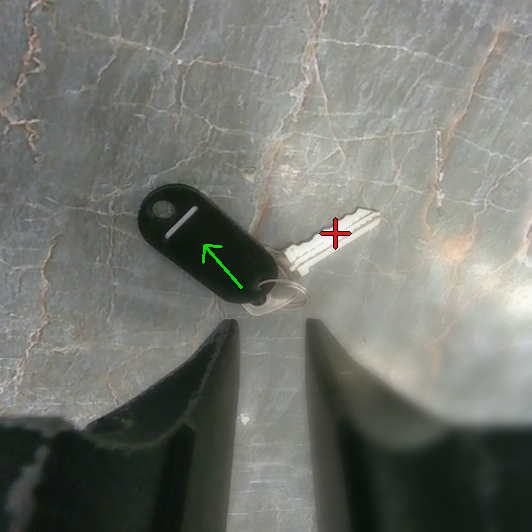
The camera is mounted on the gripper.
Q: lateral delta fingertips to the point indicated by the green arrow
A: 19 millimetres left
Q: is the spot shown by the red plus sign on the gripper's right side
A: yep
